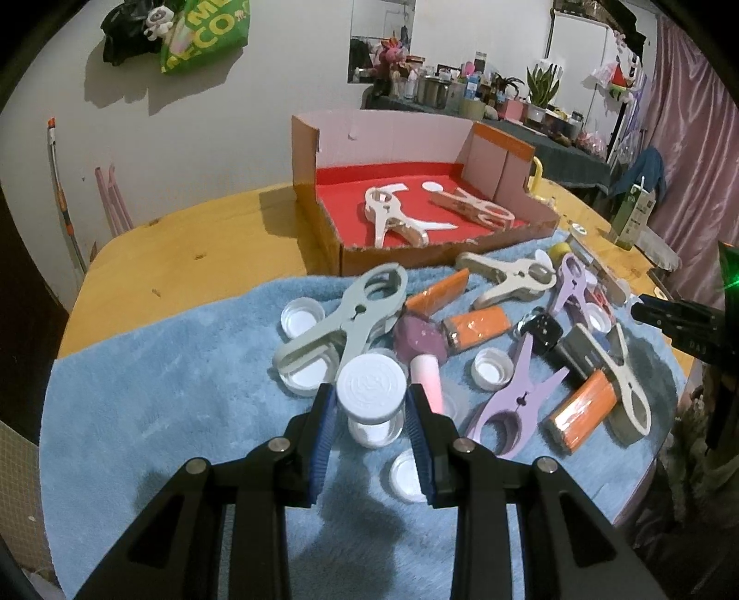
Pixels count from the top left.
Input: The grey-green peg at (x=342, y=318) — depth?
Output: 179 mm
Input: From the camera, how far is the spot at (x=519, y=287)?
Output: 228 mm
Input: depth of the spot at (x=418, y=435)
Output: 91 mm
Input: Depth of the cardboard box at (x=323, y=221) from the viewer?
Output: 238 mm
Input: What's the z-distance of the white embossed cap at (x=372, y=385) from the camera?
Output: 120 mm
